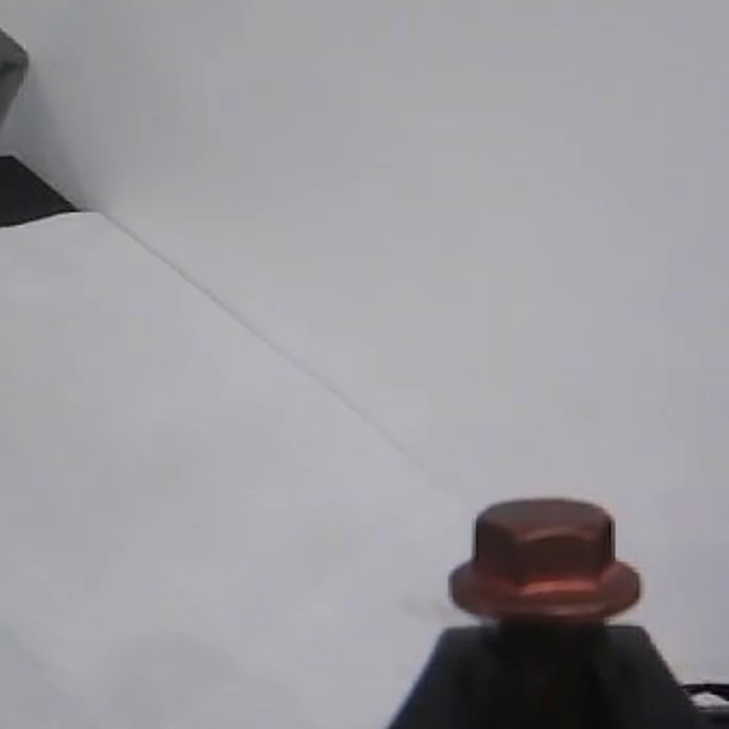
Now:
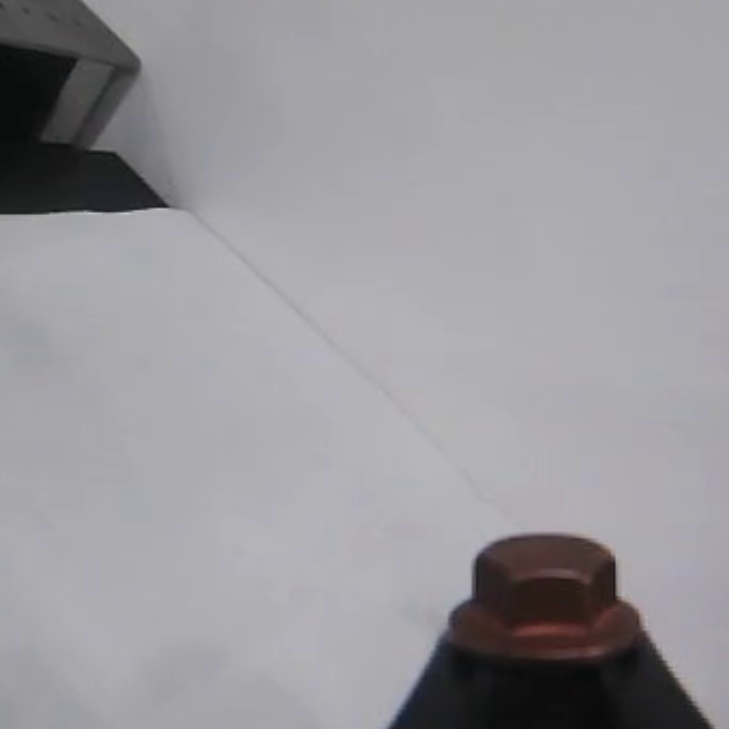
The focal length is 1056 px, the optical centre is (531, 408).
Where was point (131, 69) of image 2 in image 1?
[19, 64]
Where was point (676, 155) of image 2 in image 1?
[610, 113]
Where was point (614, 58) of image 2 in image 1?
[534, 13]
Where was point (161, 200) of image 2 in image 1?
[68, 203]
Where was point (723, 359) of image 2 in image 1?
[679, 324]
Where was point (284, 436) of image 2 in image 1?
[224, 451]
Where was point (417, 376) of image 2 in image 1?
[362, 366]
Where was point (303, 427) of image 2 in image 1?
[244, 437]
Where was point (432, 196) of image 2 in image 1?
[356, 176]
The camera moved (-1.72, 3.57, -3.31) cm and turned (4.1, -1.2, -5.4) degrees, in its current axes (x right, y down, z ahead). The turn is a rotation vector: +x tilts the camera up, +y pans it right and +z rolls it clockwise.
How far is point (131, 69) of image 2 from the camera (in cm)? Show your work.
In image 1: (19, 64)
Lens distortion: small
With the camera's turn undone = (19, 64) rotated by (-4.1, 1.2, 5.4) degrees = (87, 105)
Shift in x = 87 − 131 = -44 px
Pixels from centre = 87 − 531 = -444 px
Depth = (focal length × move right − pixels from centre × move ahead) / shift = (1056 × (-1.72) − (-444) × (-3.31)) / (-44) = (-1816.32 − 1469.64) / (-44) = -3285.96 / (-44) = 74.7 cm
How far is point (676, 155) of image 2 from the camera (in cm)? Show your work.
In image 1: (610, 113)
Lens distortion: small
With the camera's turn undone = (610, 113) rotated by (-4.1, 1.2, 5.4) degrees = (654, 202)
Shift in y = 202 − 155 = 47 px
Pixels from centre = 202 − 408 = -206 px
Depth = (focal length × move down − pixels from centre × move ahead) / shift = (1056 × 3.57 − (-206) × (-3.31)) / 47 = (3769.92 − 681.86) / 47 = 3088.06 / 47 = 65.7 cm
